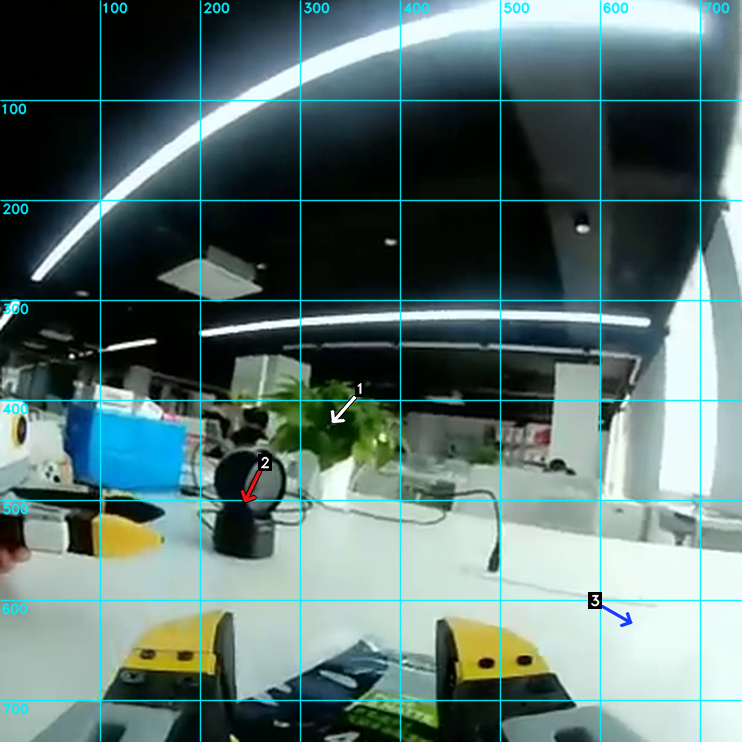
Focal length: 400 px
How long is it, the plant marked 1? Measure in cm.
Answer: 32.0
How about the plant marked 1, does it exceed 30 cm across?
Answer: no
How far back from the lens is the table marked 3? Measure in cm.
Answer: 32.6
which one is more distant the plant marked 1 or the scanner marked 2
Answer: plant
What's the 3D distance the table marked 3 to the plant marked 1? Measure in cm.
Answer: 75.9
